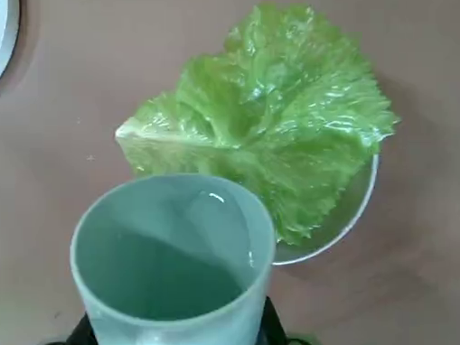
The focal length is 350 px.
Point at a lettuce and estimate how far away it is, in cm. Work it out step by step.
Position in the image: (282, 113)
Edges: (195, 58), (337, 200)
Size in the image = √((337 − 195)² + (200 − 58)²) = 201 px
Actual size ≈ 10.8 cm
Depth = focal length × actual size / size in the image = 350 × 10.8 / 201 = 18.8 cm
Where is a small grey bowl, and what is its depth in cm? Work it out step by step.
Position in the image: (341, 219)
Edges: (285, 264), (374, 182)
Size in the image = √((374 − 285)² + (264 − 182)²) = 121 px
Actual size ≈ 6.2 cm
Depth = focal length × actual size / size in the image = 350 × 6.2 / 121 = 17.9 cm
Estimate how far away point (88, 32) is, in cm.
36.6
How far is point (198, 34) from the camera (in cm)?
28.6
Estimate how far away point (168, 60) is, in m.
0.303
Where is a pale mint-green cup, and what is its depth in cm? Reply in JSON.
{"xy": [172, 251], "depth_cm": 15.9}
